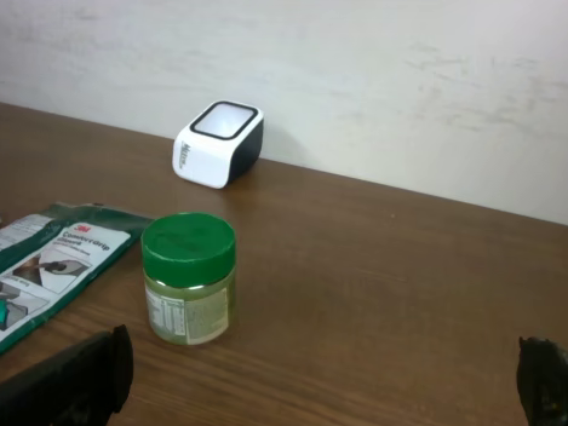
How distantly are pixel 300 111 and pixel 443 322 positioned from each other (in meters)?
0.375

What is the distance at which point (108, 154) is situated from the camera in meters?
0.611

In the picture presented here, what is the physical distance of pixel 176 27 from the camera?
60.4 centimetres

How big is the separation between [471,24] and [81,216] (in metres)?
0.505

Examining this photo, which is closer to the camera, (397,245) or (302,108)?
(397,245)

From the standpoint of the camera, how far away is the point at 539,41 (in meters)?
0.455

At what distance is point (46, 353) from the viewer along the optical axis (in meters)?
0.294

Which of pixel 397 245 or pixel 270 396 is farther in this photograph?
pixel 397 245

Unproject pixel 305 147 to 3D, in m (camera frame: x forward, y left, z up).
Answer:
(0.623, -0.036, 0.104)

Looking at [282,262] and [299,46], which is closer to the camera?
[282,262]

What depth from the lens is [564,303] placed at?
0.392m

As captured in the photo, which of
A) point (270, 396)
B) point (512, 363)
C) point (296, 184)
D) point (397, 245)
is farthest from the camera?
point (296, 184)

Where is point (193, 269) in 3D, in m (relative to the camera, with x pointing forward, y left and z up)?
(0.271, 0.061, -0.038)

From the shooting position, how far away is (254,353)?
1.007 feet

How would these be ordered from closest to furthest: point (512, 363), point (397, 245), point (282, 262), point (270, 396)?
1. point (270, 396)
2. point (512, 363)
3. point (282, 262)
4. point (397, 245)

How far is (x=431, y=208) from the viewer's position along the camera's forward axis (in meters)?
0.553

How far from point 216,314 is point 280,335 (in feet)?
0.196

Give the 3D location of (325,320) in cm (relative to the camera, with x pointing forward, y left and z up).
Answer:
(34.4, -3.7, -9.4)

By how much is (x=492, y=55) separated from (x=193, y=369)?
1.624ft

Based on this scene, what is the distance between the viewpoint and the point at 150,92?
66.7 cm

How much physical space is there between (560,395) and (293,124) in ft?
1.858

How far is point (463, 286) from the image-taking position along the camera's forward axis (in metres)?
0.402

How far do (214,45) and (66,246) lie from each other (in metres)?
0.370
